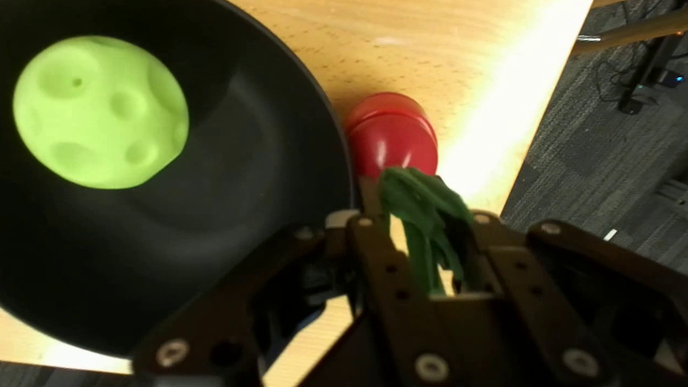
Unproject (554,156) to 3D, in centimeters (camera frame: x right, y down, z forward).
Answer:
(69.1, -12.1, 131.8)

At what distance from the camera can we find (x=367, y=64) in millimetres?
224

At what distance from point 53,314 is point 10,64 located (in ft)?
0.37

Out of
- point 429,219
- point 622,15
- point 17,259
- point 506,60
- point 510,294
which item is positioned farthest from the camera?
point 622,15

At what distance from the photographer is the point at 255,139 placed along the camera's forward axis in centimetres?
22.4

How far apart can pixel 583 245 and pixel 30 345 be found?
0.33m

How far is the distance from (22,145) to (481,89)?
0.24 metres

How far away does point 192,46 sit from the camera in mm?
194

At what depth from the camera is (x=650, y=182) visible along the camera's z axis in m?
1.37

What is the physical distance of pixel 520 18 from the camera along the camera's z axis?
0.22 m

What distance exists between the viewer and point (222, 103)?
21.7 cm

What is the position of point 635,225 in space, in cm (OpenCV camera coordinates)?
(102.5, 11.3, 141.2)

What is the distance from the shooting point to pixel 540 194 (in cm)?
136.0

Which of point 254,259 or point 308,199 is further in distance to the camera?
point 308,199

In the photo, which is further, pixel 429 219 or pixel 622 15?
pixel 622 15

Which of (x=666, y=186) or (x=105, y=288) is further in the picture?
(x=666, y=186)

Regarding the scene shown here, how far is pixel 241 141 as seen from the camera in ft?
0.74

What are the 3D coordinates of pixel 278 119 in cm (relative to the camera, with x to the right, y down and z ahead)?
(-3.5, -4.0, 21.3)

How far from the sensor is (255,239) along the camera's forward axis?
0.781ft

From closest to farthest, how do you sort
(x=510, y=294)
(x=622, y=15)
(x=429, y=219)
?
1. (x=510, y=294)
2. (x=429, y=219)
3. (x=622, y=15)

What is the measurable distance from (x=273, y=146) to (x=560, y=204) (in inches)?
54.85

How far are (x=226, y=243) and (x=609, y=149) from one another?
56.85 inches

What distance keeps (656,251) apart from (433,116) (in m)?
1.64
